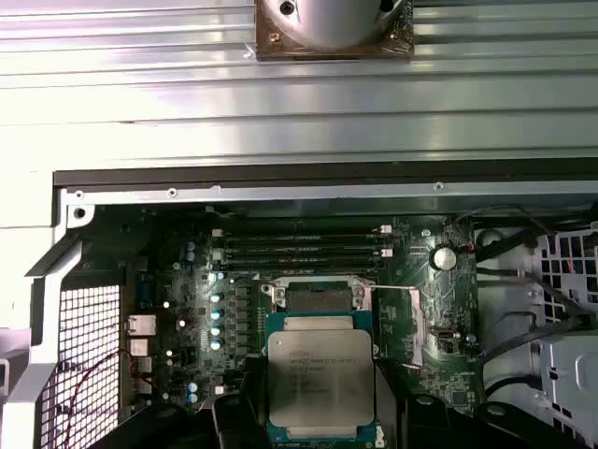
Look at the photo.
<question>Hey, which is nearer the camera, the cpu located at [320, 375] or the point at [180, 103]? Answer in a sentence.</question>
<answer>I'd say the cpu located at [320, 375].</answer>
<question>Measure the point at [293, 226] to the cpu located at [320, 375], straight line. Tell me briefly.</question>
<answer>~0.200 m</answer>
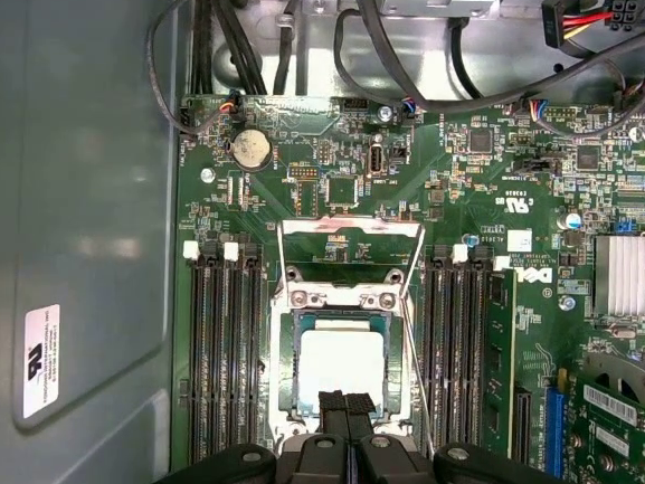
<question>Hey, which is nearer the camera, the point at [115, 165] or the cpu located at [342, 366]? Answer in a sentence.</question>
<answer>I'd say the point at [115, 165].</answer>
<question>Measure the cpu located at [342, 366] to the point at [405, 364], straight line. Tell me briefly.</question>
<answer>~0.034 m</answer>
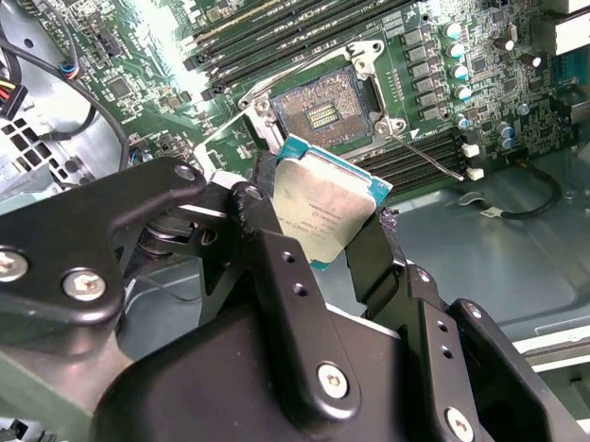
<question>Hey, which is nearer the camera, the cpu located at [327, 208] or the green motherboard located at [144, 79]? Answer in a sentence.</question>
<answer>I'd say the cpu.</answer>
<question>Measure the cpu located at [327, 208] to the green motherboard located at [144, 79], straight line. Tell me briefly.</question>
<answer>~0.179 m</answer>
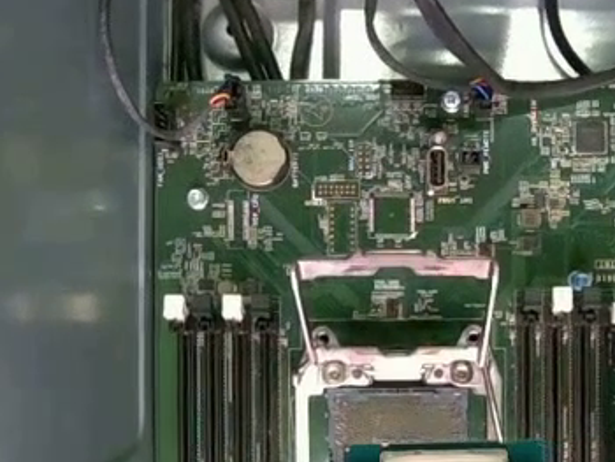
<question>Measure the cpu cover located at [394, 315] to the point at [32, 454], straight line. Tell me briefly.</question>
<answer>~0.126 m</answer>
